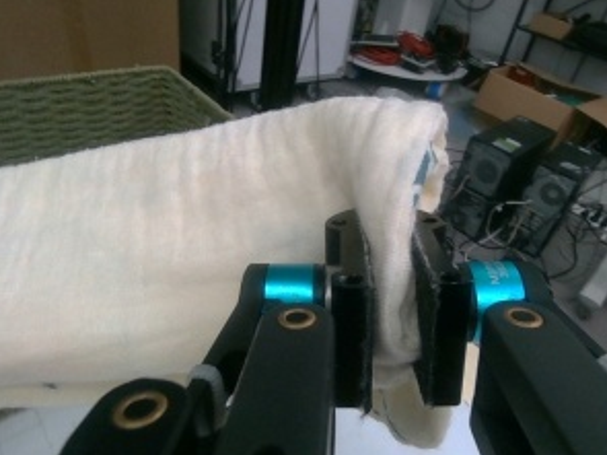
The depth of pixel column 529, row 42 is 2811 mm.
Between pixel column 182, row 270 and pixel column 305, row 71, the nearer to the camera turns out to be pixel column 182, row 270.
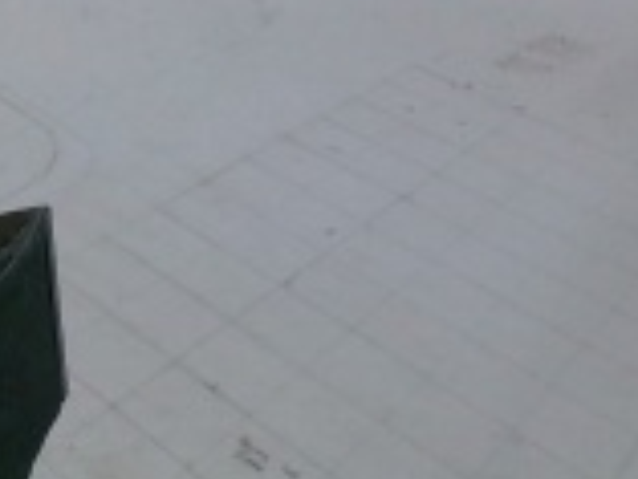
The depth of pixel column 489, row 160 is 301 mm.
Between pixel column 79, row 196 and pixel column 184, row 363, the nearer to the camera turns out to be pixel column 184, row 363.
